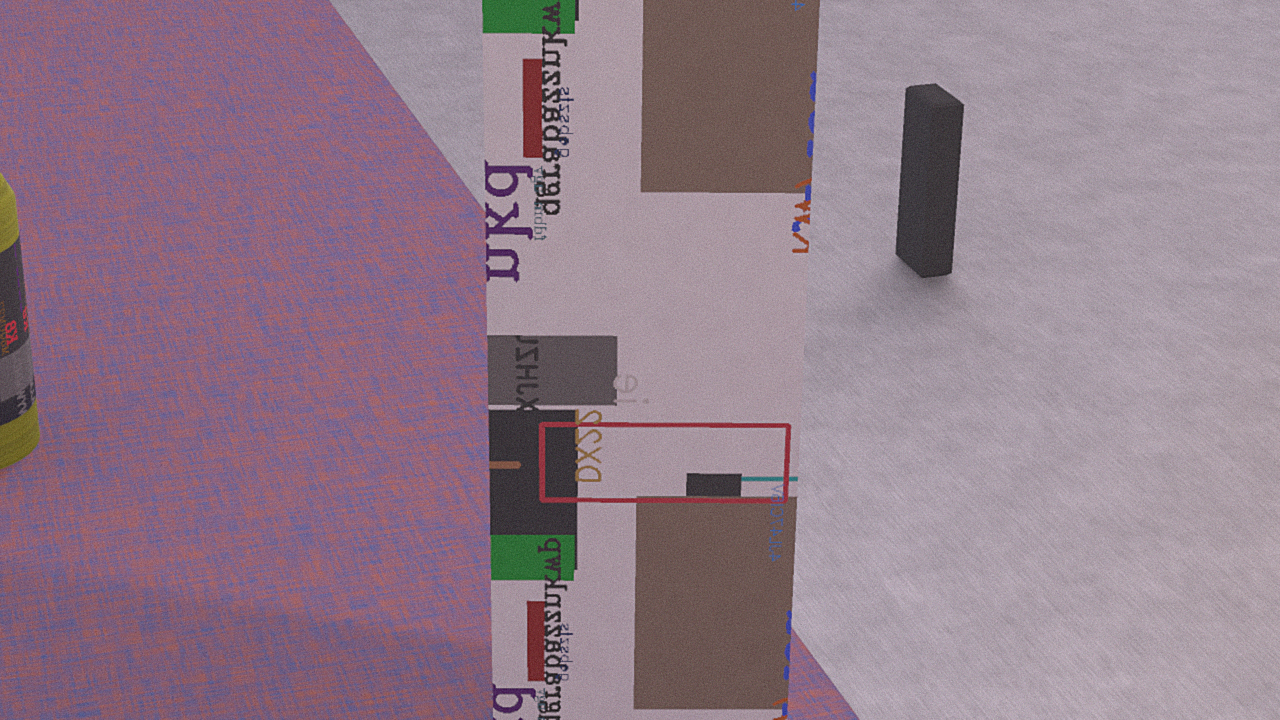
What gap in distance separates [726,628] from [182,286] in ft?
1.664

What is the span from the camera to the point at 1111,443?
241.6 cm

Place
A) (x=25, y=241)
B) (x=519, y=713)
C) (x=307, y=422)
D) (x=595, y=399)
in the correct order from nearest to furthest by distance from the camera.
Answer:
(x=595, y=399) < (x=519, y=713) < (x=307, y=422) < (x=25, y=241)

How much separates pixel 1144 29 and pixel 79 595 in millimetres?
3182

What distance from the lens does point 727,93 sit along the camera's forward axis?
400 millimetres

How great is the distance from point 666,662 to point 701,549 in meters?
0.025

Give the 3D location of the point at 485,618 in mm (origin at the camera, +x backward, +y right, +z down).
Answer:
(-693, -44, 74)

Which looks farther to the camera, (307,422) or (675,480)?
(307,422)

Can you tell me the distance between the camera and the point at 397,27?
3.649 m

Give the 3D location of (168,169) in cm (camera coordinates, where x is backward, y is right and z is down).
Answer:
(-102.1, -20.0, -8.1)

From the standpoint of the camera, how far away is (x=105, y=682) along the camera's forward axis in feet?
2.166

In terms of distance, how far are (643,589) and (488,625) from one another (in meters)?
0.256

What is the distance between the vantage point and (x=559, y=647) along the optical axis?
44.4cm

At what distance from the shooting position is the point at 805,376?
8.362 ft

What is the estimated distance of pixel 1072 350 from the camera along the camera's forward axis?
2617 mm

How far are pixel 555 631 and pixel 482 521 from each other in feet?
0.998

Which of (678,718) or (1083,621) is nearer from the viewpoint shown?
(678,718)

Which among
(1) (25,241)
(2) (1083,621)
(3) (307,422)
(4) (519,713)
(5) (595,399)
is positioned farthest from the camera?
(2) (1083,621)

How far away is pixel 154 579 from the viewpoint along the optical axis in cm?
71.1

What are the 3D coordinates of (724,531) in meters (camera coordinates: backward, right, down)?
(-0.435, 0.015, 0.031)

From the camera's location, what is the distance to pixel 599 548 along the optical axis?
0.436 m

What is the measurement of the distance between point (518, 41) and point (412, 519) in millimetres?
368

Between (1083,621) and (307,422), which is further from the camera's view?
(1083,621)
